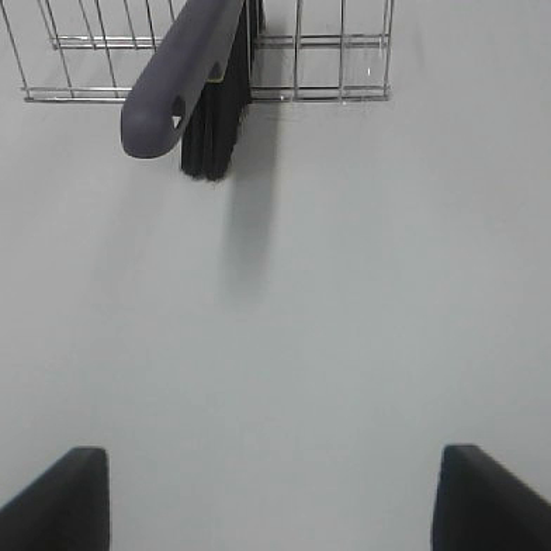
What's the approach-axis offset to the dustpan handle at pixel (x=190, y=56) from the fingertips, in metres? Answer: About 0.296 m, forward only.
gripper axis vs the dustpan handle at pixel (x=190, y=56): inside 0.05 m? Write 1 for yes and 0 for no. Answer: 0
